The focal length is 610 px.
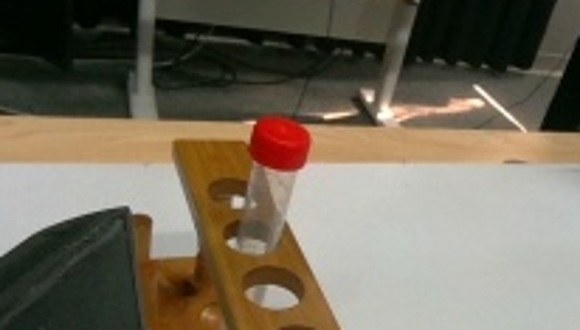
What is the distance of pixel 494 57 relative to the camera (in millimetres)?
2622

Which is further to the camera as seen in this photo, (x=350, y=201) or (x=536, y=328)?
(x=350, y=201)

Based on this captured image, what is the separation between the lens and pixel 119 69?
1.987m

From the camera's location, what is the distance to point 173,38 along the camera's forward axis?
2239 millimetres

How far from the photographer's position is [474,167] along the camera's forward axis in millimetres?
513

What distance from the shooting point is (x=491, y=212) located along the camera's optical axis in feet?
1.489

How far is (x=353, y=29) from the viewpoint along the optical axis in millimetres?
1897

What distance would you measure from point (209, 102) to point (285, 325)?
172.1cm

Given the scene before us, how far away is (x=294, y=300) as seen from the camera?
337mm

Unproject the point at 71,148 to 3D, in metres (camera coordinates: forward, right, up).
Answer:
(0.469, -0.153, 0.011)

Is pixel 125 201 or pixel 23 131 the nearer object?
pixel 125 201

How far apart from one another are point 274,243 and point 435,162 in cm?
34.7

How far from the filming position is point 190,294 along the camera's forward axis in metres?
0.308

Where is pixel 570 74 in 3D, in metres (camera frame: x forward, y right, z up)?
(1.560, 0.747, 0.242)

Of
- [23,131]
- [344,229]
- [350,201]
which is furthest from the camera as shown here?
[23,131]

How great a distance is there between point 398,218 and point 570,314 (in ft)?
0.433

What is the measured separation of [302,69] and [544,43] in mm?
1244

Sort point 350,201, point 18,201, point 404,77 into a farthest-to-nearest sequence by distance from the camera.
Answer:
1. point 404,77
2. point 350,201
3. point 18,201

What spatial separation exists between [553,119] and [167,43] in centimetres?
129.4

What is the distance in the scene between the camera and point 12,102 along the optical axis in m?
1.714

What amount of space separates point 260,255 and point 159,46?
79.28 inches

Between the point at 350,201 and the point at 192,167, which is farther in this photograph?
the point at 350,201

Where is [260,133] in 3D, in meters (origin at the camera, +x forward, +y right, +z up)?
(0.217, -0.009, 0.010)
